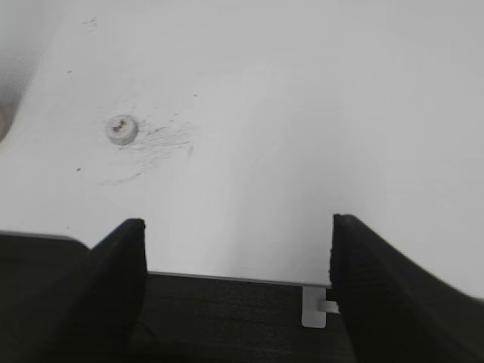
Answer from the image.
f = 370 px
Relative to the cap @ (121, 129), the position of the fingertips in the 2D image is lower.
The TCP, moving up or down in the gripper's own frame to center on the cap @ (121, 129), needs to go 1.8 inches down.
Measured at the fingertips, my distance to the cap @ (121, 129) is 11.1 inches.
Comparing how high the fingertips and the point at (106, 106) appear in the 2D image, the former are lower.
